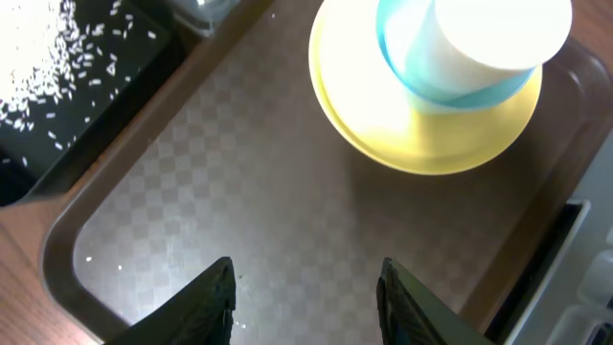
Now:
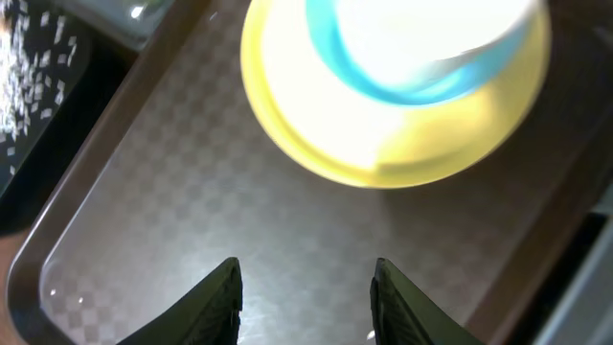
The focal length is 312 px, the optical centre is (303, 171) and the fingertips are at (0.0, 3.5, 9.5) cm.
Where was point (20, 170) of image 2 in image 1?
[80, 138]
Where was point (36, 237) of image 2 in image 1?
[75, 206]
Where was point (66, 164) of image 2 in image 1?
[114, 136]
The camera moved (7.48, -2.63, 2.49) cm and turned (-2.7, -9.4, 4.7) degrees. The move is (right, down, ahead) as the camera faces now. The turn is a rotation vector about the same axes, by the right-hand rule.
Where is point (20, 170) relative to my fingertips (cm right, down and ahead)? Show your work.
In image 1: (80, 138)
Lens distortion: small
Without the rotation = (80, 138) rotated by (2.7, 9.4, -4.7) degrees = (147, 142)
Parallax in x = 147 - 20 = 127 px
Pixels from centre = 147 - 303 = -156 px
Depth = (focal length * move right - pixels from centre * move ahead) / parallax = (312 * 7.48 - (-156) * 2.49) / 127 = (2333.76 - (-388.44)) / 127 = 2722.2 / 127 = 21.4 cm
Right of the camera ~ -19.7 cm
Down from the camera ~ -0.1 cm
From the fingertips = (right, down, depth) - fingertips = (-19.7, -0.1, 21.4) - (0.0, 3.5, 9.5) = (-19.7, -3.6, 11.9) cm
Between the fingers? no
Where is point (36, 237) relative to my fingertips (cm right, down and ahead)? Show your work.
In image 1: (75, 206)
Lens distortion: small
Without the rotation = (75, 206) rotated by (2.7, 9.4, -4.7) degrees = (149, 203)
Parallax in x = 149 - 36 = 113 px
Pixels from centre = 149 - 303 = -154 px
Depth = (focal length * move right - pixels from centre * move ahead) / parallax = (312 * 7.48 - (-154) * 2.49) / 113 = (2333.76 - (-383.46)) / 113 = 2717.22 / 113 = 24.0 cm
Right of the camera ~ -20.8 cm
Down from the camera ~ 5.2 cm
From the fingertips = (right, down, depth) - fingertips = (-20.8, 5.2, 24.0) - (0.0, 3.5, 9.5) = (-20.8, 1.7, 14.5) cm
Between the fingers? no
